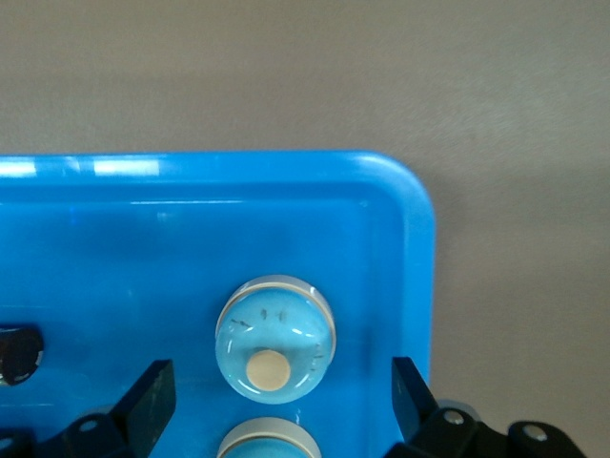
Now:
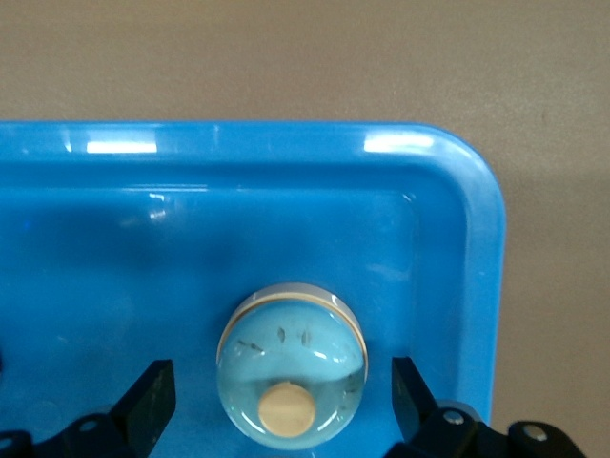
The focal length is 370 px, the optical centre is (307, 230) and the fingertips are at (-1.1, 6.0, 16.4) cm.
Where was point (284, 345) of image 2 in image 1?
[265, 321]
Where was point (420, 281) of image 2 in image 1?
[376, 272]
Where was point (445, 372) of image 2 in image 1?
[394, 344]
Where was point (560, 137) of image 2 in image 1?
[487, 155]
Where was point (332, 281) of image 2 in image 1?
[307, 272]
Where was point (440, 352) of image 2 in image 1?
[390, 327]
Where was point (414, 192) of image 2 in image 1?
[366, 201]
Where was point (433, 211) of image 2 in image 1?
[382, 216]
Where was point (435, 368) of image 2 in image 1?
[387, 341]
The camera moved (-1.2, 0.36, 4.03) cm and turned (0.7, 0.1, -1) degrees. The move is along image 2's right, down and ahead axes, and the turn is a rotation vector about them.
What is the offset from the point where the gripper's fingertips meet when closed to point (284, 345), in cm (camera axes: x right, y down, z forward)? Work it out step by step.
Match in image 1: (265, 321)
Lens distortion: small
Without the rotation = (265, 321) rotated by (-0.7, -0.1, 1) degrees = (263, 325)
Disparity in x = 263 − 284 = -21 px
Pixels from centre = 263 − 307 = -44 px
Depth = (focal length × move right − pixels from centre × move ahead) ÷ disparity = (370 × (-1.2) − (-44) × 4.03) ÷ (-21) = (-444 − (-177.32)) ÷ (-21) = -266.68 ÷ (-21) = 12.7 cm
Right of the camera = (x − centre x) × depth ÷ focal length = (284 − 307) × 12.7 ÷ 370 = -0.8 cm
Down from the camera = (y − centre y) × depth ÷ focal length = (345 − 230) × 12.7 ÷ 370 = 3.9 cm
Offset = (right, down, depth) − fingertips = (-0.8, 3.9, 12.7) − (-1.1, 6.0, 16.4) = (0.3, -2.1, -3.7) cm
Is that point where the fingertips would close? no
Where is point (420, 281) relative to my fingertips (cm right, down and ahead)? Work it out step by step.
Match in image 1: (376, 272)
Lens distortion: small
Without the rotation = (376, 272) rotated by (-0.7, -0.1, 1) degrees = (375, 278)
Disparity in x = 375 − 420 = -45 px
Pixels from centre = 375 − 307 = 68 px
Depth = (focal length × move right − pixels from centre × move ahead) ÷ disparity = (370 × (-1.2) − 68 × 4.03) ÷ (-45) = (-444 − 274.04) ÷ (-45) = -718.04 ÷ (-45) = 16.0 cm
Right of the camera = (x − centre x) × depth ÷ focal length = (420 − 307) × 16.0 ÷ 370 = 4.9 cm
Down from the camera = (y − centre y) × depth ÷ focal length = (281 − 230) × 16.0 ÷ 370 = 2.2 cm
Offset = (right, down, depth) − fingertips = (4.9, 2.2, 16.0) − (-1.1, 6.0, 16.4) = (6.0, -3.8, -0.4) cm
Is that point where the fingertips would close? no
